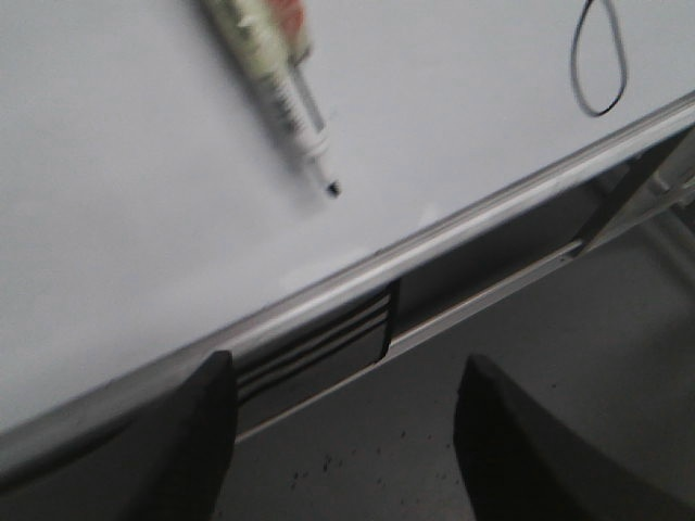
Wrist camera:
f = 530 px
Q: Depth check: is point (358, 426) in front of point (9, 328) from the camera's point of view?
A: No
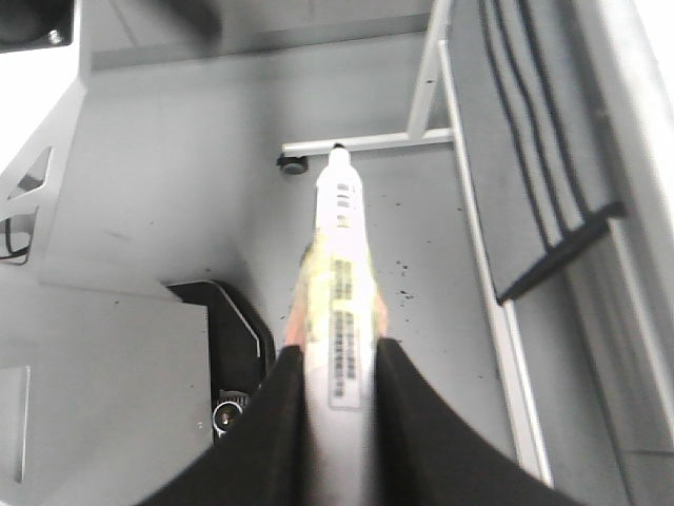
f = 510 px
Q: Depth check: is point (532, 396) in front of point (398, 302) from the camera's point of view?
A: Yes
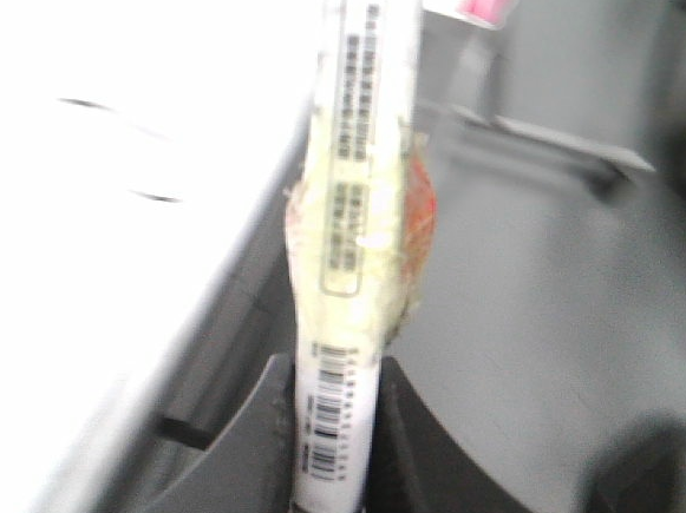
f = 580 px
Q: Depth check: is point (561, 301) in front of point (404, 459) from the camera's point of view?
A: No
